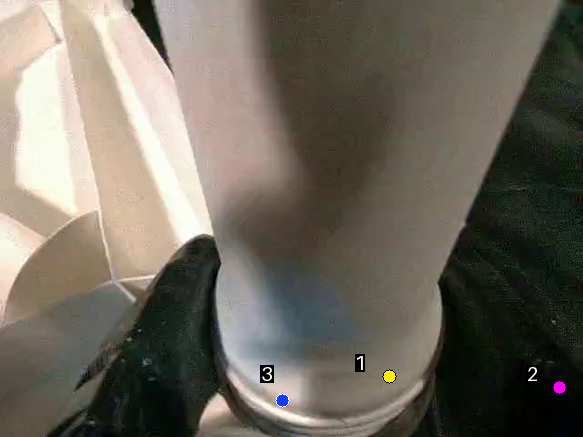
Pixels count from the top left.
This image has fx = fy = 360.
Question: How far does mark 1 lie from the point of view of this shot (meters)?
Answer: 0.074 m.

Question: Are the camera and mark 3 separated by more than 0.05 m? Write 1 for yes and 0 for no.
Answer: 1

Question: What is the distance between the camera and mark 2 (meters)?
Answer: 0.055 m.

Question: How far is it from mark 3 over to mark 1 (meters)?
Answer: 0.023 m.

